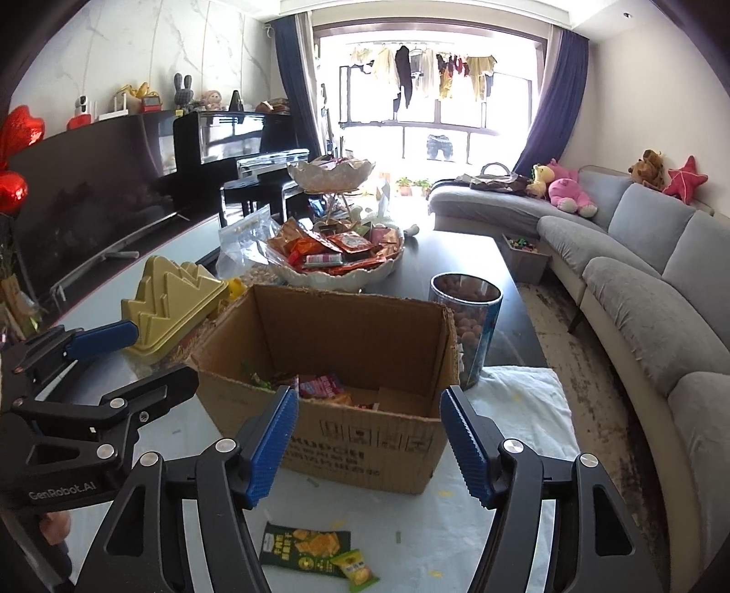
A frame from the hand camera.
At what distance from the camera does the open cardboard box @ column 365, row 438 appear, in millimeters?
192 mm
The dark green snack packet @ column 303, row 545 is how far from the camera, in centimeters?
19.5 cm
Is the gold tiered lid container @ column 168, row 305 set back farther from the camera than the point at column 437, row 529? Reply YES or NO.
YES
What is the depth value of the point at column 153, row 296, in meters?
0.316 m
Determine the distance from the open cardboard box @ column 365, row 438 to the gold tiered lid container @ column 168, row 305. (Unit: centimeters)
33.2 cm
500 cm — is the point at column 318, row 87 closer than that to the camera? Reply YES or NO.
YES
